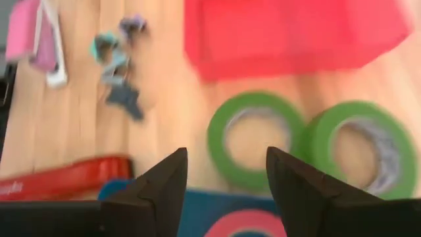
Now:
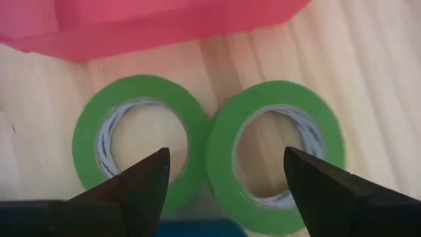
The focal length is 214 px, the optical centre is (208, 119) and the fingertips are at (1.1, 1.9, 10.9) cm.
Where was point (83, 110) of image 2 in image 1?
[215, 113]
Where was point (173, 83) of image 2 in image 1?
[277, 100]
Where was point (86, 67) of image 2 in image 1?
[215, 86]
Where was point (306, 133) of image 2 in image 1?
[383, 143]
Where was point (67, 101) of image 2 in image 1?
[199, 107]
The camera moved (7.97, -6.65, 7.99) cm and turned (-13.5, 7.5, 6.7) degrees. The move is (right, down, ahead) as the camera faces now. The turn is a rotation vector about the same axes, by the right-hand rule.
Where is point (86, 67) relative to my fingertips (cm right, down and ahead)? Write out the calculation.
Same point in image 1: (215, 86)
Lens distortion: small
Corrected for the turn = (215, 86) rotated by (13.5, -7.5, -6.7) degrees = (179, 32)
Parallax in x = 179 − 86 = 93 px
Pixels from centre = 179 − 208 = -29 px
Depth = (focal length × move right − pixels from centre × move ahead) / parallax = (214 × 7.97 − (-29) × 7.99) / 93 = (1705.58 − (-231.71)) / 93 = 1937.29 / 93 = 20.8 cm
Right of the camera ≈ -12.0 cm
Down from the camera ≈ -5.2 cm
Offset = (right, down, depth) − fingertips = (-12.0, -5.2, 20.8) − (1.1, 1.9, 10.9) = (-13.1, -7.1, 9.9) cm
Is that point where the fingertips would close? no
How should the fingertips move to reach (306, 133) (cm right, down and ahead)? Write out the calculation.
Same point in image 1: (383, 143)
Lens distortion: small
Corrected for the turn = (383, 143) rotated by (13.5, -7.5, -6.7) degrees = (341, 75)
Parallax in y = 75 − 133 = -58 px
Pixels from centre = 75 − 119 = -44 px
Depth = (focal length × move down − pixels from centre × move ahead) / parallax = (214 × (-6.65) − (-44) × 7.99) / (-58) = (-1423.1 − (-351.56)) / (-58) = -1071.54 / (-58) = 18.5 cm
Right of the camera = (x − centre x) × depth / focal length = (306 − 208) × 18.5 / 214 = 8.5 cm
Down from the camera = (y − centre y) × depth / focal length = (133 − 119) × 18.5 / 214 = 1.2 cm
Offset = (right, down, depth) − fingertips = (8.5, 1.2, 18.5) − (1.1, 1.9, 10.9) = (7.4, -0.7, 7.6) cm
Is that point where the fingertips would close? no
